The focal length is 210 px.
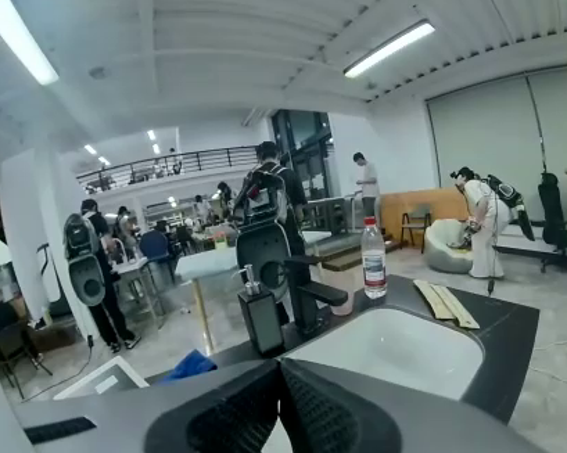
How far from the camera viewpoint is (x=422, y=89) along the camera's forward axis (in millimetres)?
3201

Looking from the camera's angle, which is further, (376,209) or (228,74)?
(376,209)

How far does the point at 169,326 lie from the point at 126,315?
833mm

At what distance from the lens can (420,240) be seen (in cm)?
357.2

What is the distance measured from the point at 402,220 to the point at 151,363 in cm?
448.4

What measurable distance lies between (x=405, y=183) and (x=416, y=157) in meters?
0.56

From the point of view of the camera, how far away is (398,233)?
3.95 meters

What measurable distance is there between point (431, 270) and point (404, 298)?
2.71 m

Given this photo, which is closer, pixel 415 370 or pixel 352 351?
pixel 415 370

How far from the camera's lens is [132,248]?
8.281 ft

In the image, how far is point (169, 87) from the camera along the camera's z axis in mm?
2490

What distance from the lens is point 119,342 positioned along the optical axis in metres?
1.84

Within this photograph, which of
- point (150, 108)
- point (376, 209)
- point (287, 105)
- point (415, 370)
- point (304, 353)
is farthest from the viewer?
point (376, 209)

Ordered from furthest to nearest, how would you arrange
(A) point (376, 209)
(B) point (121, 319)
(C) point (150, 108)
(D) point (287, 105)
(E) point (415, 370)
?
(A) point (376, 209)
(D) point (287, 105)
(C) point (150, 108)
(B) point (121, 319)
(E) point (415, 370)

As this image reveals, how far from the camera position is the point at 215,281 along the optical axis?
313.0 centimetres

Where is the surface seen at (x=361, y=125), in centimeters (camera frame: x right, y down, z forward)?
(177.5, -236.3, 455.1)

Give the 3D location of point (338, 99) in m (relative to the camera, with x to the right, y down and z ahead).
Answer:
(1.097, -2.561, 3.880)

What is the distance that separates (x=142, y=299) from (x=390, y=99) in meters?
5.73

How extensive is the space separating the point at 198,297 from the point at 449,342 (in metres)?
1.79

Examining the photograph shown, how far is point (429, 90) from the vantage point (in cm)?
310.6

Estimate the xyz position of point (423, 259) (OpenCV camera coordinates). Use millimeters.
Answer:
(2274, 484, 3013)

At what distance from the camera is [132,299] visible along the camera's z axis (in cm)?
247.7

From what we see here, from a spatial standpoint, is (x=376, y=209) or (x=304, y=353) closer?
(x=304, y=353)
